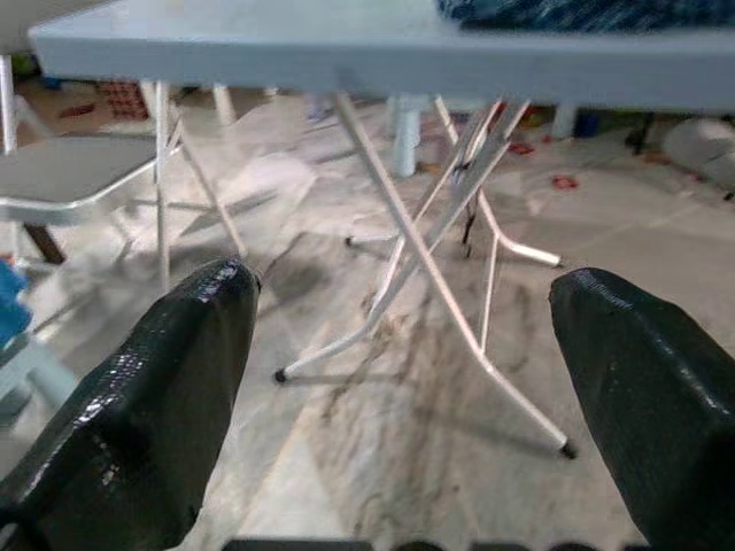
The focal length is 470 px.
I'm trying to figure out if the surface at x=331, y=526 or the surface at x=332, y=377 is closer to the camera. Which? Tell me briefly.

The surface at x=331, y=526 is the nearer one.

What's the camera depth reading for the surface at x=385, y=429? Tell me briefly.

It's 90.0 cm away.

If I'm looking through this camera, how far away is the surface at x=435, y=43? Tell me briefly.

Estimated at 36.6 cm.

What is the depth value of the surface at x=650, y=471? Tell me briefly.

6.9 cm or so.

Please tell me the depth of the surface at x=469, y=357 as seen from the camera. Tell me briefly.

It's about 101.7 cm away.

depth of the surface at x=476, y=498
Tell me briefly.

80.0 cm from the camera.

